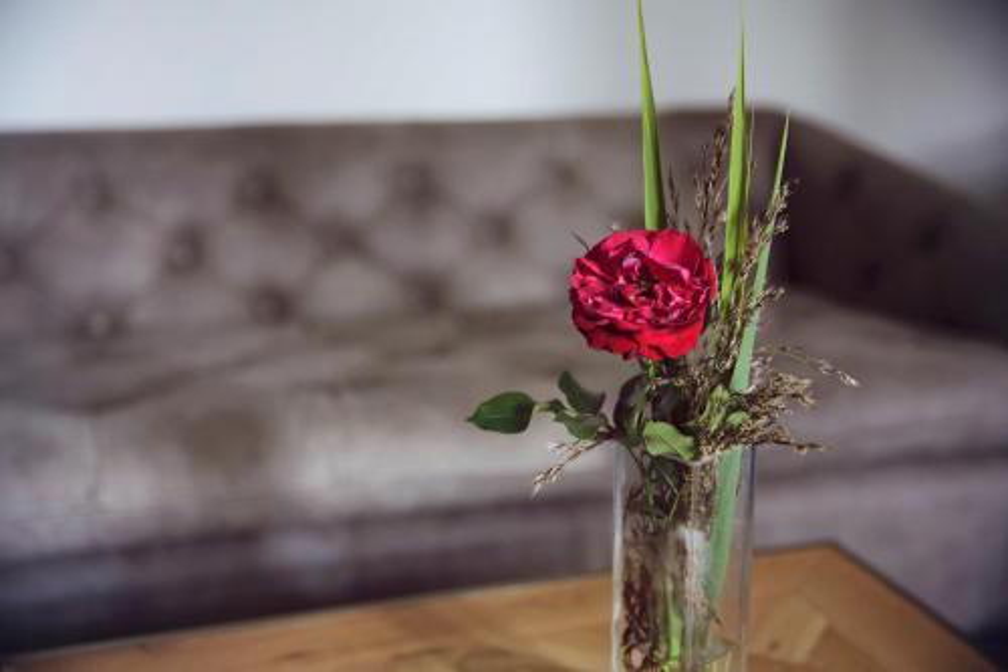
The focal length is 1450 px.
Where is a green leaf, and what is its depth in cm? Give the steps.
Pixel: (736, 182)
Opposite edges: (722, 309), (742, 31)
Span in pixels = sqrt((742 - 722)^2 + (309 - 31)^2) = 279 px
Actual span ≈ 15.6 cm
Distance from the camera = focal length * actual span / span in pixels = 1450 * 15.6 / 279 = 81.1 cm
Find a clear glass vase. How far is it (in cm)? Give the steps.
Pixel: (682, 562)
Opposite edges: (676, 670), (686, 463)
Span in pixels = sqrt((686 - 676)^2 + (670 - 463)^2) = 207 px
Actual span ≈ 12.1 cm
Distance from the camera = focal length * actual span / span in pixels = 1450 * 12.1 / 207 = 84.8 cm
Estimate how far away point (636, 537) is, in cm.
84.6
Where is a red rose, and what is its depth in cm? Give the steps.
Pixel: (644, 293)
Opposite edges: (571, 303), (716, 283)
Span in pixels = sqrt((716 - 571)^2 + (303 - 283)^2) = 146 px
Actual span ≈ 7.8 cm
Distance from the camera = focal length * actual span / span in pixels = 1450 * 7.8 / 146 = 77.5 cm
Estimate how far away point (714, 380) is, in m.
0.81
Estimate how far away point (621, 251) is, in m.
0.78
